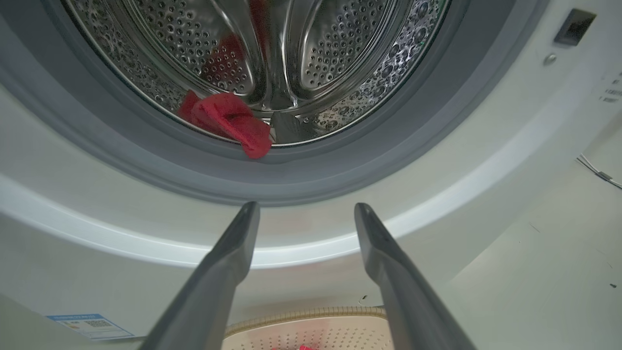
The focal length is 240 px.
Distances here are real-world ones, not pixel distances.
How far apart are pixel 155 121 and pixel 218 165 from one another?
0.06 meters

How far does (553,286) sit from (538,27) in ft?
2.11

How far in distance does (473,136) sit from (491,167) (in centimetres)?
4.2

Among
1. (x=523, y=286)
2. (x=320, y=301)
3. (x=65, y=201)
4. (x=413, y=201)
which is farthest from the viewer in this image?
(x=523, y=286)

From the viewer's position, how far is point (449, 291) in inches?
18.24

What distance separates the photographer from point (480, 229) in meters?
0.27

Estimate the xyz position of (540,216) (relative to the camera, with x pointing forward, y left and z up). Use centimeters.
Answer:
(67.1, -67.5, -13.4)

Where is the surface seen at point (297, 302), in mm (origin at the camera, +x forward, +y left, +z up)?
(320, 19, -178)

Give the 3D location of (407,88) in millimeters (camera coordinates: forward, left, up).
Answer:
(198, -81, 69)

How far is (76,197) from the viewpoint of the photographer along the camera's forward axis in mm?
172

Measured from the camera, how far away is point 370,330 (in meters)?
0.30

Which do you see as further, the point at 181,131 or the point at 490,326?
the point at 490,326

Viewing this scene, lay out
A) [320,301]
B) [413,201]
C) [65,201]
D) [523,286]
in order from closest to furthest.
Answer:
[65,201] < [413,201] < [320,301] < [523,286]

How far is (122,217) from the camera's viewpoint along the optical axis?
0.19 metres

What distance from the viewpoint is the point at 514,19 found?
0.428 feet

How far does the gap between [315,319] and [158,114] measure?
0.906ft

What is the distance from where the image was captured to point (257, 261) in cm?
24.3

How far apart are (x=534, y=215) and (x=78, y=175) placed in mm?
969

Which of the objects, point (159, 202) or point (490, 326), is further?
point (490, 326)

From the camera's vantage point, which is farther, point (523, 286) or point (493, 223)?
point (523, 286)

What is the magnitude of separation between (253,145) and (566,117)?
25.6 cm

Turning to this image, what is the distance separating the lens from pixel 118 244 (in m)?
0.19

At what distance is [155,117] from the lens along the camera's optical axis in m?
0.19
